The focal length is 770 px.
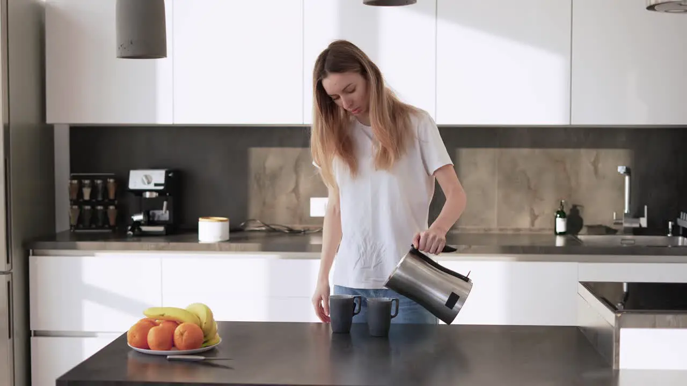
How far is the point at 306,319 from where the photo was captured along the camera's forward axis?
10.9ft

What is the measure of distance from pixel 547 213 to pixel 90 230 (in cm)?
221

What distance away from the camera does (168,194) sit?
3670mm

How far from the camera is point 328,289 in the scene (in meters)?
2.21

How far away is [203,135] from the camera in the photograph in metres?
3.89

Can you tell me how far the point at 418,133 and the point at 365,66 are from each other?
0.24 m

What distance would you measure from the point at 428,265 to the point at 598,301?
391mm

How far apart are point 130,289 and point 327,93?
5.30ft

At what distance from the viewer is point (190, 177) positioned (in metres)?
3.91

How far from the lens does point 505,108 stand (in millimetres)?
3412

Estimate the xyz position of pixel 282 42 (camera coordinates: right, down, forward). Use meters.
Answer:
(-0.27, -0.68, 3.46)

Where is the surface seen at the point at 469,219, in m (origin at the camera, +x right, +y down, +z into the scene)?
(0.62, 0.13, 3.82)

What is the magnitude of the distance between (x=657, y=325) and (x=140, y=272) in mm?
2317

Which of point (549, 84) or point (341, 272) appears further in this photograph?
point (549, 84)

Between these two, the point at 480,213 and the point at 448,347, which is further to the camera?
the point at 480,213

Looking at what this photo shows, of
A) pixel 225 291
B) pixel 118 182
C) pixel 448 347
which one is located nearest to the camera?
pixel 448 347

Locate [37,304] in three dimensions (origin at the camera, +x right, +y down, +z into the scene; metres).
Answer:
(-1.34, 0.49, 3.38)

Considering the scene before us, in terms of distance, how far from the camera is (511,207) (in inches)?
150

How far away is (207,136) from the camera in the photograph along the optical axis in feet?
12.8

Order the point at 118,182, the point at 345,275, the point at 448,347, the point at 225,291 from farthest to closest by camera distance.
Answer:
1. the point at 118,182
2. the point at 225,291
3. the point at 345,275
4. the point at 448,347

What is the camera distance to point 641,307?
1658 millimetres

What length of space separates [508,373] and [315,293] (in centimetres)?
80

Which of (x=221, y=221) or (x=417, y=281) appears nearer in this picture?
(x=417, y=281)
